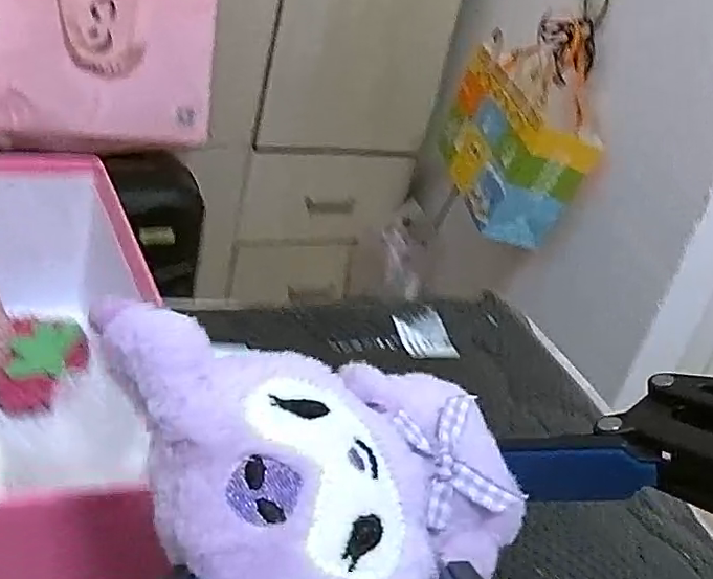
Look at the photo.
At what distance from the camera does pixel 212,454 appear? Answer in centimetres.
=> 15.8 cm.
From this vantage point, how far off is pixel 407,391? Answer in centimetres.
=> 19.2 cm.
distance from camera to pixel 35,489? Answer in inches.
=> 11.4 in.
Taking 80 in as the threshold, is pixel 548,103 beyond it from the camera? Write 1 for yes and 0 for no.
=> 0
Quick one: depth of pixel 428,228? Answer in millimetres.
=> 1496 mm.
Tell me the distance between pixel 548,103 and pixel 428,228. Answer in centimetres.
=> 46.2 cm.
